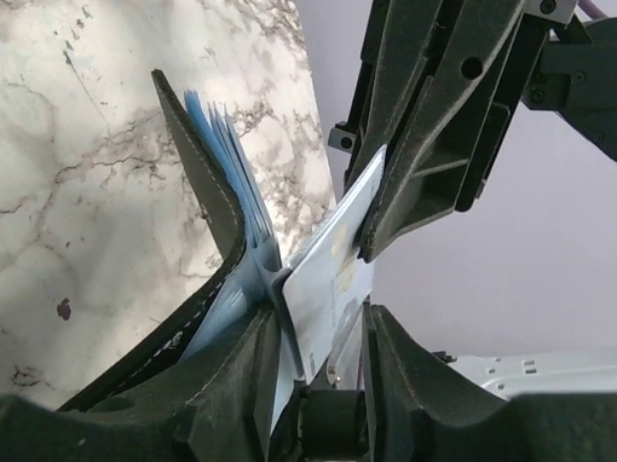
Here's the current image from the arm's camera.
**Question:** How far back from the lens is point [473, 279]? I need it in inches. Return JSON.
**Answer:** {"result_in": 25.9}

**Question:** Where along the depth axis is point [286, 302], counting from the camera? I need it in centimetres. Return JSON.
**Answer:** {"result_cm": 13.1}

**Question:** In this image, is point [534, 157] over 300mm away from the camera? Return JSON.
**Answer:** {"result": true}

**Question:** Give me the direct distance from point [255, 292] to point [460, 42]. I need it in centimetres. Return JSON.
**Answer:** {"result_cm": 11.9}

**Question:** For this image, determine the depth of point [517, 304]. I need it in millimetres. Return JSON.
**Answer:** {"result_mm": 647}

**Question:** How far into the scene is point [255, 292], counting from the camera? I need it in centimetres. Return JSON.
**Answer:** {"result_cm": 13.2}

